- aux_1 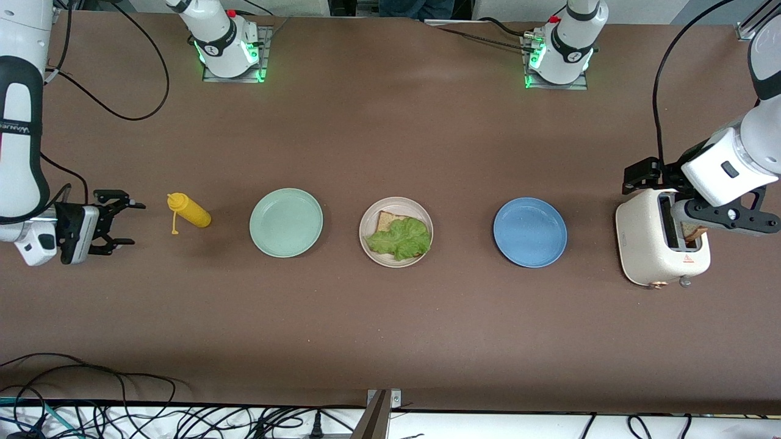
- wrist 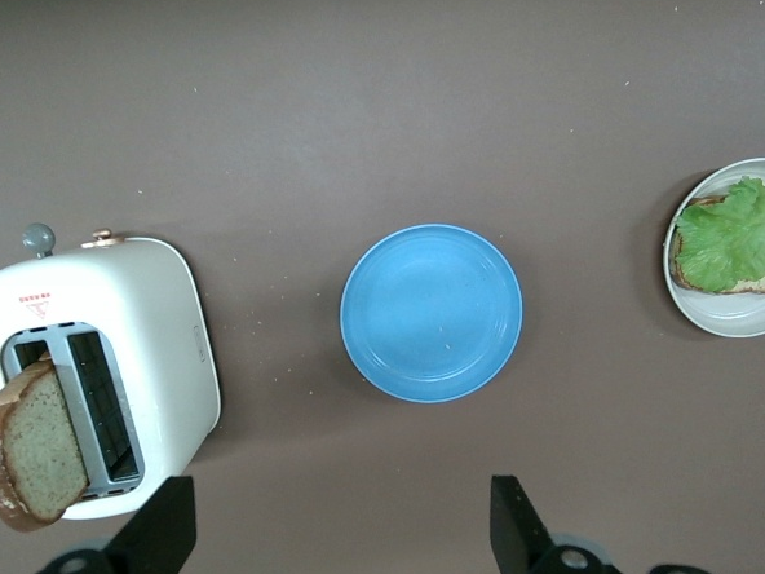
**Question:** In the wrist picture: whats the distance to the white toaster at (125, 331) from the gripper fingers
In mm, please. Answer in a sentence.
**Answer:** I estimate 297 millimeters.

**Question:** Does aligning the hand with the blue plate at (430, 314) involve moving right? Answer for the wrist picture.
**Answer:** yes

